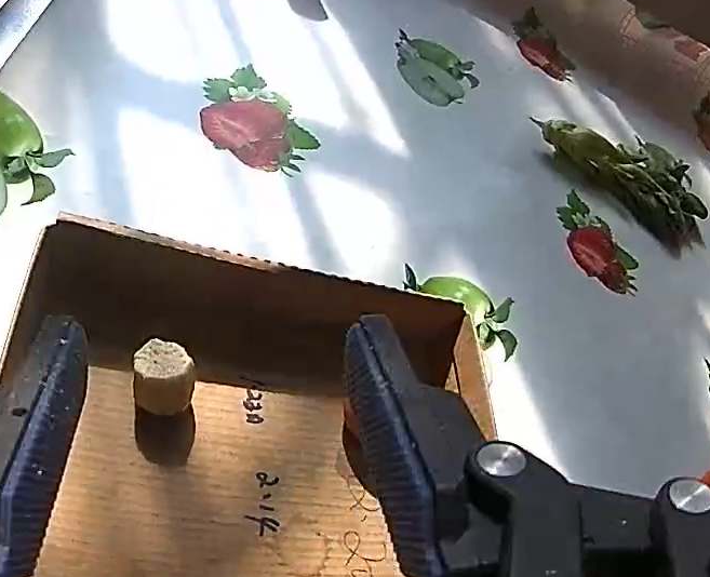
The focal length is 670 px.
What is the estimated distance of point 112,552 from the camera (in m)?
0.23

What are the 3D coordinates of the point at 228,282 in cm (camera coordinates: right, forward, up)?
(-5.5, 28.6, 0.2)

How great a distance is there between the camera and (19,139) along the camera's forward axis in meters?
0.29

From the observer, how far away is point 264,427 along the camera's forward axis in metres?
0.28

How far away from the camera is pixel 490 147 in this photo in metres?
0.48

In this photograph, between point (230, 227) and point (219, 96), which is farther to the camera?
point (219, 96)

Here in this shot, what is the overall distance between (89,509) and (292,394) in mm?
104

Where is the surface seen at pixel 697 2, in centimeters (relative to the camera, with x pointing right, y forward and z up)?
(80.1, 125.2, 57.7)

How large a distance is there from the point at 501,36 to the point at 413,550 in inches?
23.71

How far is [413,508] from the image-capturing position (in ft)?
0.29

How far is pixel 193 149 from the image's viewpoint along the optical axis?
0.36m

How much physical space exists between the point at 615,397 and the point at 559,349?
51mm

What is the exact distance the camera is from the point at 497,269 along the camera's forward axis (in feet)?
1.34

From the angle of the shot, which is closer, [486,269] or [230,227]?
[230,227]

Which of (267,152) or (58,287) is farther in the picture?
(267,152)

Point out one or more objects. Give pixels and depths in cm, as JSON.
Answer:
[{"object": "pale beige round chunk", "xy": [164, 376], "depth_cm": 24.7}, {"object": "tablecloth", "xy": [329, 34], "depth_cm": 47.8}, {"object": "shallow cardboard box", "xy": [252, 273], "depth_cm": 28.5}]

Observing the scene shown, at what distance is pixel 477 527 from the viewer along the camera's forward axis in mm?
83

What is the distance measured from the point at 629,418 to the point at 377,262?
190 mm
